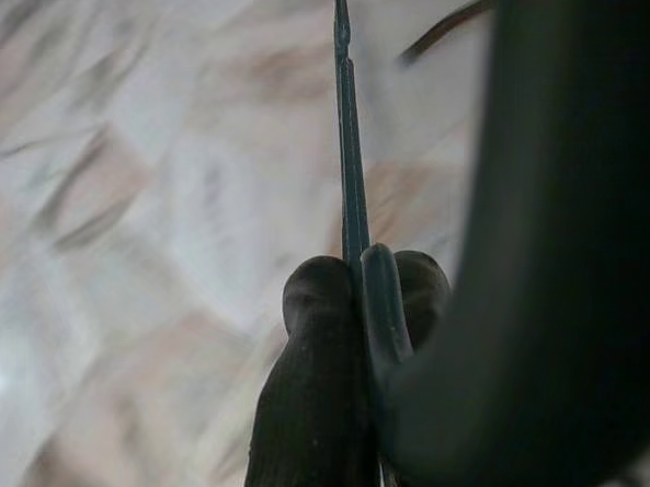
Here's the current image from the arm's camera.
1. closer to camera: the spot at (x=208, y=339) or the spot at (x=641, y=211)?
The spot at (x=641, y=211)
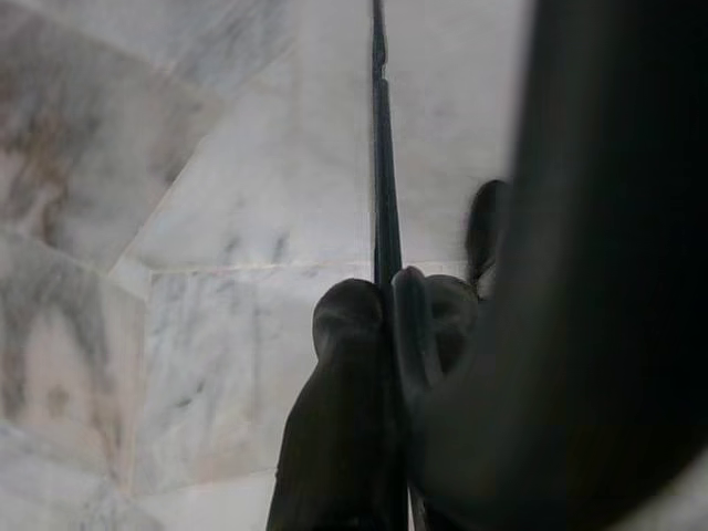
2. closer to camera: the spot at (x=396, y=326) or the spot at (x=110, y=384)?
The spot at (x=396, y=326)
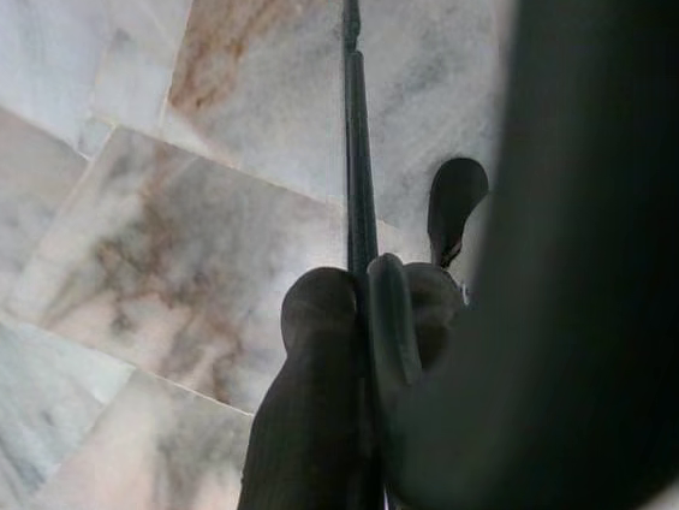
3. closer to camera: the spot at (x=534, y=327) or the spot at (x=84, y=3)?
The spot at (x=534, y=327)
